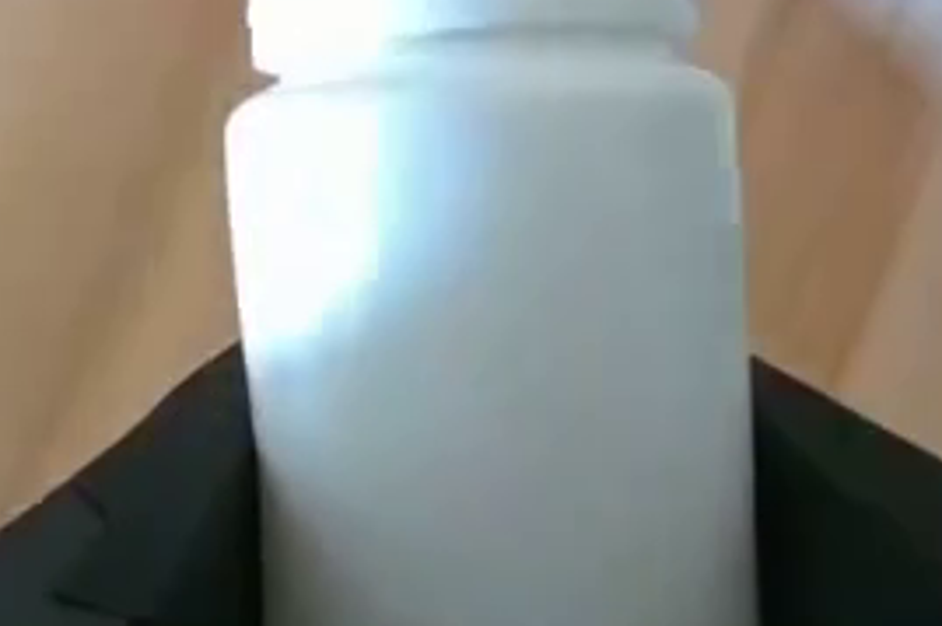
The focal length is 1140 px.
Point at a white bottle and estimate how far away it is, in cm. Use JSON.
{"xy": [485, 148], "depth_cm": 7.4}
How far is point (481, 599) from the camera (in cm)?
7.5
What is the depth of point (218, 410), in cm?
8.8
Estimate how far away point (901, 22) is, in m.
0.238
